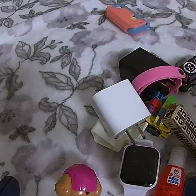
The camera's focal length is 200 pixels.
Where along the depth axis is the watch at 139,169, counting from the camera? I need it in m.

0.163 m

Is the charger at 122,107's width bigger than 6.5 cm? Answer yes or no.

No

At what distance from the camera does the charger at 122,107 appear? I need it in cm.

17.6 cm

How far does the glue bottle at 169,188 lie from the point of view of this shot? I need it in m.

0.178 m

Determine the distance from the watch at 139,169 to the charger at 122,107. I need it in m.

0.057 m

